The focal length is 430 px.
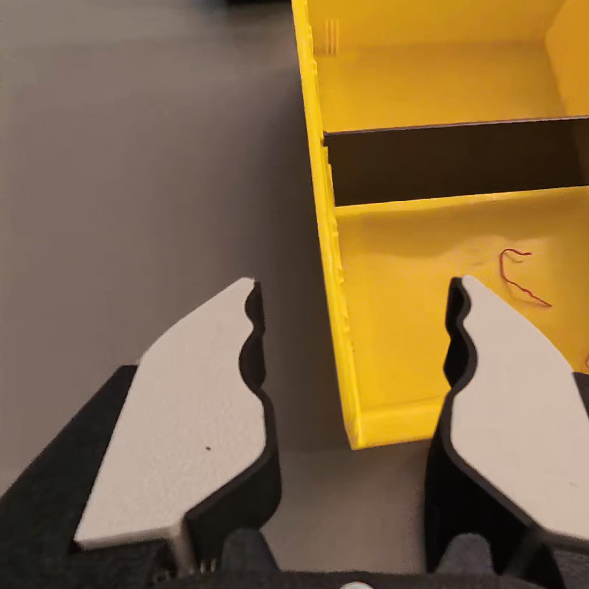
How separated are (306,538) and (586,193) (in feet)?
0.959

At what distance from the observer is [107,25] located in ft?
1.176

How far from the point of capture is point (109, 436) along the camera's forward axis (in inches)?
3.14

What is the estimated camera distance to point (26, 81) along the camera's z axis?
0.349m

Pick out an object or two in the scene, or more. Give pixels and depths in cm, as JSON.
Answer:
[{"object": "black divider", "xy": [460, 157], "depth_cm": 23.7}, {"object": "grey table", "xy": [127, 129], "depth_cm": 33.0}]

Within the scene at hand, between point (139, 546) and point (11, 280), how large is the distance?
0.944 feet

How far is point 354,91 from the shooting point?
321 mm

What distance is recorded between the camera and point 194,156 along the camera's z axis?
319mm

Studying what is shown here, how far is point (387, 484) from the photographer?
0.241 m

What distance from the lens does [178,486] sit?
0.228 ft

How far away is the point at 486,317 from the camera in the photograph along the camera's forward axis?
101 mm

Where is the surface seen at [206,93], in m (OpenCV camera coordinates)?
(-0.058, -0.144, 0.333)

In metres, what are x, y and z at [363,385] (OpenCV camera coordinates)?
(0.046, 0.056, 0.257)
